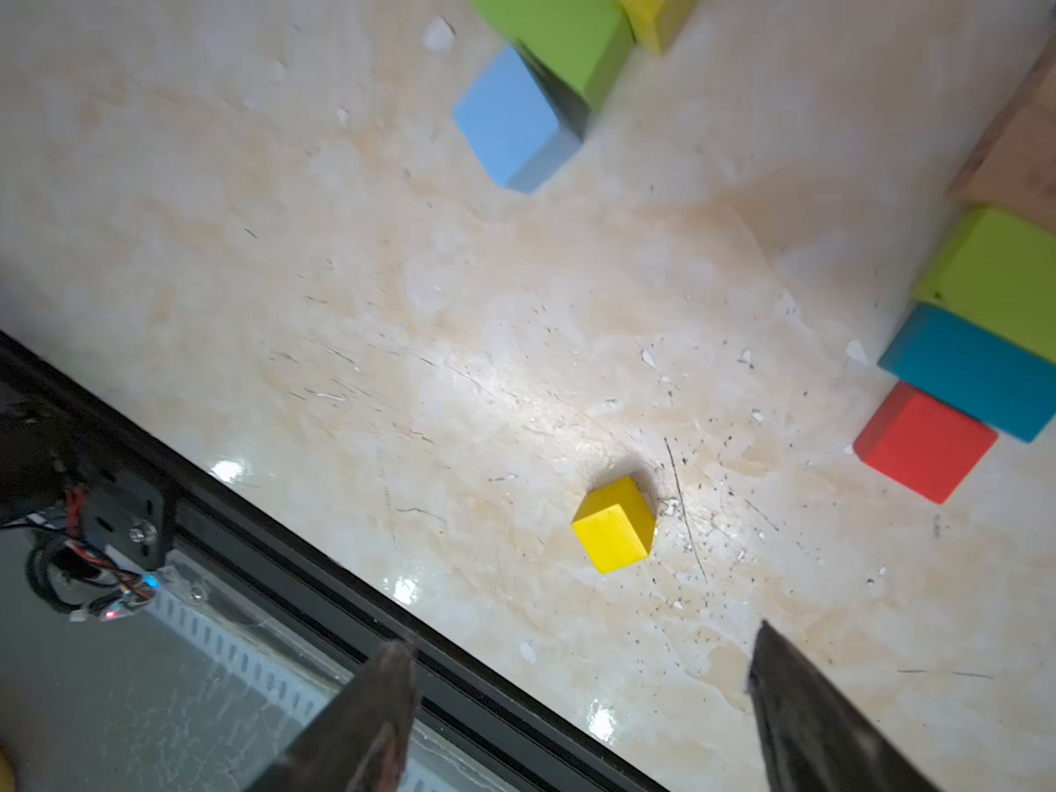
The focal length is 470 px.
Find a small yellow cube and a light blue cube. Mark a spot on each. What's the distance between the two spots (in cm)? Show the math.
Small yellow cube: at (613, 523), depth ≈ 19.5 cm
Light blue cube: at (521, 133), depth ≈ 16.2 cm
Offset across the image ≈ 13.9 cm
Depth offset = 19.5 - 16.2 = 3.3 cm
Distance = sqrt(offset across the image^2 + depth offset^2) = sqrt(13.9^2 + 3.3^2) = 14.3 cm
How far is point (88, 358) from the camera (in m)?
0.292
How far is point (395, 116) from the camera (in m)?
0.201
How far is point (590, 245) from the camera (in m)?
0.194
